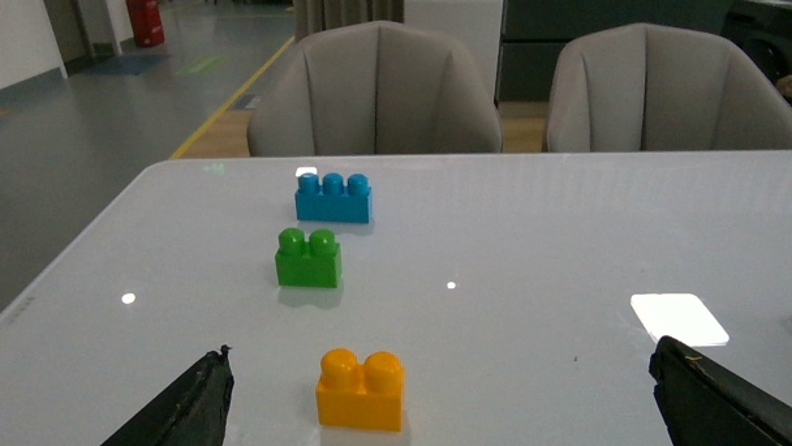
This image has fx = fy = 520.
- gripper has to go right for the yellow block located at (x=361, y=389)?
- nope
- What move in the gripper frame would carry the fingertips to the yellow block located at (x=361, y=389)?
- left: 2.2 cm, then down: 21.7 cm, then forward: 19.2 cm
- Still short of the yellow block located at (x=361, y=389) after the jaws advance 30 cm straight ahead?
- nope
